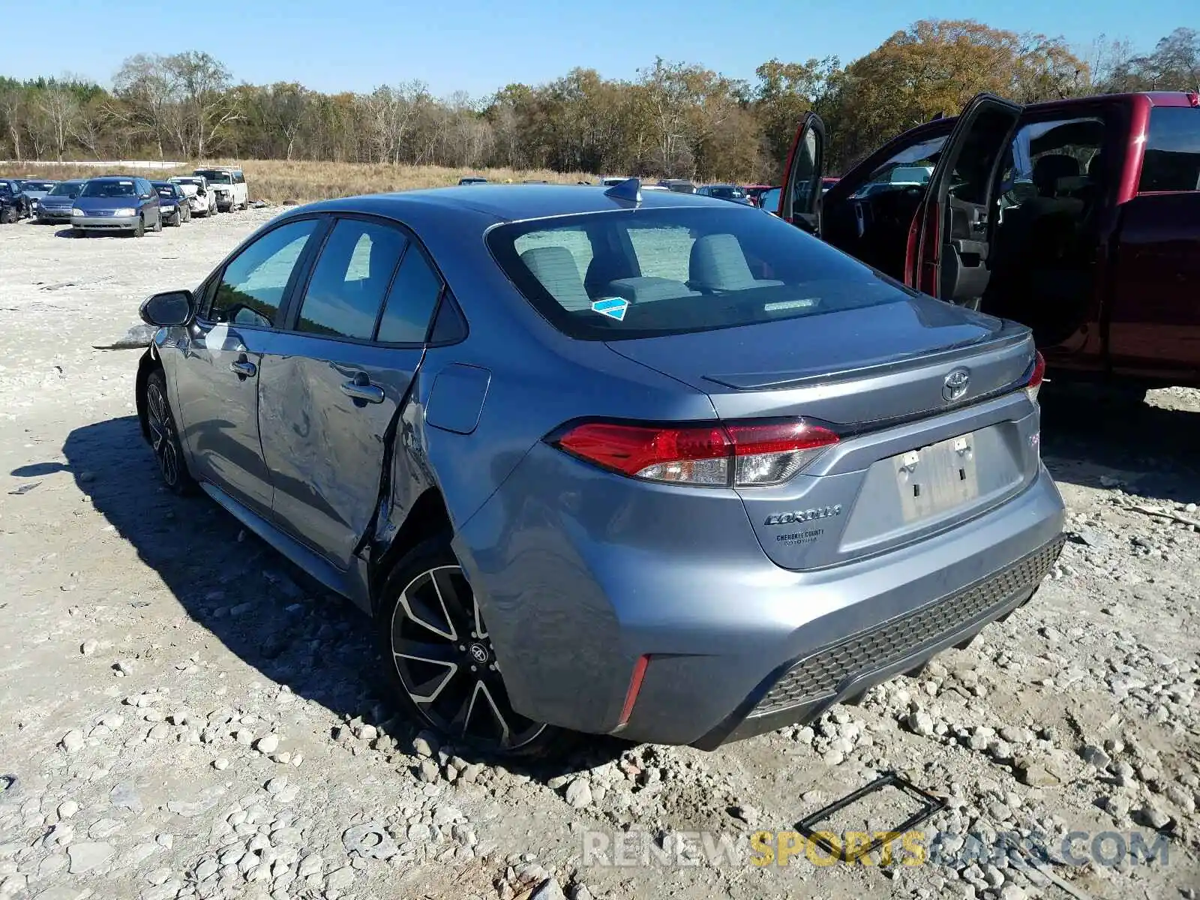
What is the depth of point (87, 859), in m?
2.525
